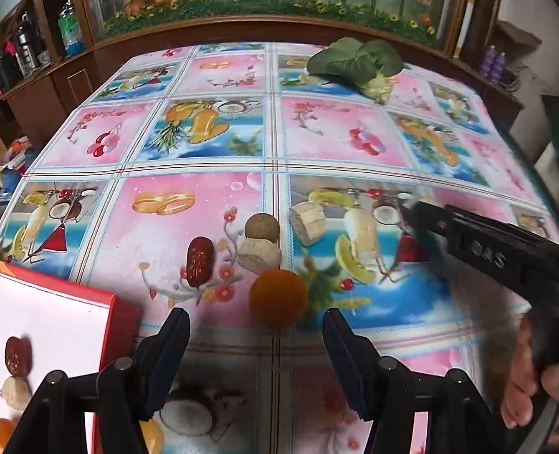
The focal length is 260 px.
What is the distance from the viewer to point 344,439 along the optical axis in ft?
0.341

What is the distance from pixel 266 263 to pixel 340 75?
0.316 m

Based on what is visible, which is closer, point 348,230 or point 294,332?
point 294,332

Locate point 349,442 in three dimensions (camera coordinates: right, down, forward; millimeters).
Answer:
(43, 119, 102)

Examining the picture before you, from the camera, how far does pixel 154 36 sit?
0.822 metres

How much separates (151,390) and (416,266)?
0.183m

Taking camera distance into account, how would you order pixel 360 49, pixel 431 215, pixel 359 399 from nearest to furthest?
pixel 359 399
pixel 431 215
pixel 360 49

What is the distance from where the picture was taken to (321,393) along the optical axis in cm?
12.1

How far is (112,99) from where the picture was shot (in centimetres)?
29.1

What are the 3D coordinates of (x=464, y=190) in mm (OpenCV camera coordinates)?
(209, -45, 232)

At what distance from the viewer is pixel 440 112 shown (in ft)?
1.142

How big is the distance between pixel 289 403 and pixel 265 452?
3.2 cm

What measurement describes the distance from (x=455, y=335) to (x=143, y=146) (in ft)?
1.060

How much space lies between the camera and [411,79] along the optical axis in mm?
382

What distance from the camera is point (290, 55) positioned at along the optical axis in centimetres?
37.5

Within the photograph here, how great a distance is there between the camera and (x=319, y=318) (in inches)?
5.79

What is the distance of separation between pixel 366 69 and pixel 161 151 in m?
0.284

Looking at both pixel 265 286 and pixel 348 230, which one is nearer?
pixel 265 286

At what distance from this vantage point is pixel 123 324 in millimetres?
108

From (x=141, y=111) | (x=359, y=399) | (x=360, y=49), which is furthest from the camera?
(x=360, y=49)

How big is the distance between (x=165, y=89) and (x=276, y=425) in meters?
0.404

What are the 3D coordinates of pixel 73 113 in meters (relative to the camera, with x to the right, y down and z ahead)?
(-0.298, -0.179, 0.264)

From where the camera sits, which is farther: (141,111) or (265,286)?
(141,111)
